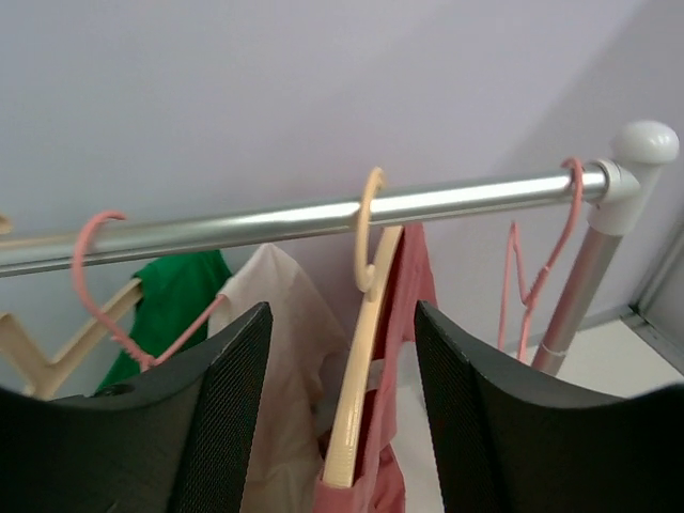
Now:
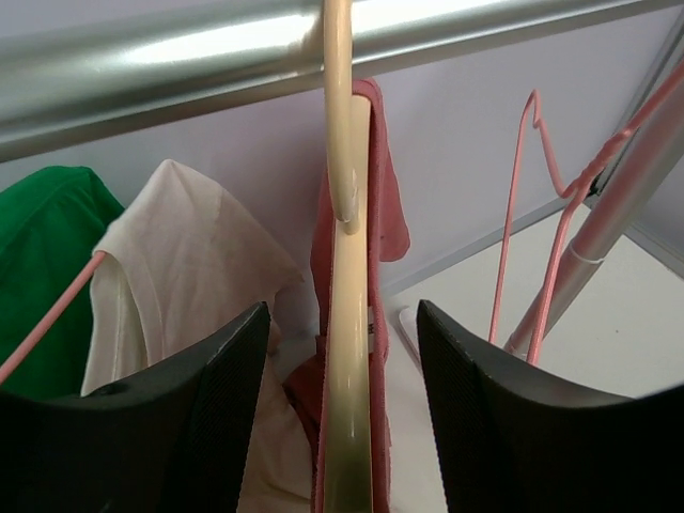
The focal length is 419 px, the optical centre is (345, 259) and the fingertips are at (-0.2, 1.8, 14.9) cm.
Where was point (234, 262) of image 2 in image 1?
[298, 322]
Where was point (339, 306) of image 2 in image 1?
[358, 340]
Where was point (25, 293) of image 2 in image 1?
[167, 315]
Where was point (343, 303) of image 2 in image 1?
[360, 339]
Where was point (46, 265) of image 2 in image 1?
[181, 300]
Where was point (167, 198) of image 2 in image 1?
[263, 267]
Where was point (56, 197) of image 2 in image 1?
[195, 258]
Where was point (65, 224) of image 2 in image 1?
[196, 277]
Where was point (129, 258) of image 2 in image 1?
[235, 302]
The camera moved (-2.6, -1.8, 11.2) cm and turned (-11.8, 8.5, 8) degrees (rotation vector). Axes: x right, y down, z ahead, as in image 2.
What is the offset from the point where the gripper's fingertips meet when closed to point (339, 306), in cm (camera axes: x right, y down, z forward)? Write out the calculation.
Same point in image 1: (358, 340)
Lens distortion: small
With the camera's turn undone = (358, 340) rotated by (11.8, -8.5, -8) degrees = (301, 255)
Parallax in y = 255 - 306 = -51 px
Pixels from centre = 255 - 259 = -4 px
Depth = (focal length * move down - pixels from centre * move ahead) / parallax = (419 * (-1.8) - (-4) * 11.2) / (-51) = (-754.2 - (-44.8)) / (-51) = -709.4 / (-51) = 13.9 cm
Right of the camera = (x - centre x) * depth / focal length = (339 - 345) * 13.9 / 419 = -0.2 cm
Down from the camera = (y - centre y) * depth / focal length = (306 - 259) * 13.9 / 419 = 1.6 cm
From the fingertips = (right, down, depth) - fingertips = (-0.2, 1.6, 13.9) - (-0.2, 1.8, 14.9) = (0.0, -0.2, -1.0) cm
Between the fingers? yes
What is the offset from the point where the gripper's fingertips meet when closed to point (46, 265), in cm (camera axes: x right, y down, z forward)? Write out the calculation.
Same point in image 1: (181, 300)
Lens distortion: small
With the camera's turn undone = (181, 300) rotated by (11.8, -8.5, -8) degrees = (107, 242)
Parallax in x = 107 - 46 = 61 px
Pixels from centre = 107 - 345 = -238 px
Depth = (focal length * move right - pixels from centre * move ahead) / parallax = (419 * (-2.6) - (-238) * 11.2) / 61 = (-1089.4 - (-2665.6)) / 61 = 1576.2 / 61 = 25.8 cm
Right of the camera ≈ -18.6 cm
Down from the camera ≈ 0.4 cm
From the fingertips = (right, down, depth) - fingertips = (-18.6, 0.4, 25.8) - (-0.2, 1.8, 14.9) = (-18.4, -1.4, 10.9) cm
Between the fingers? no
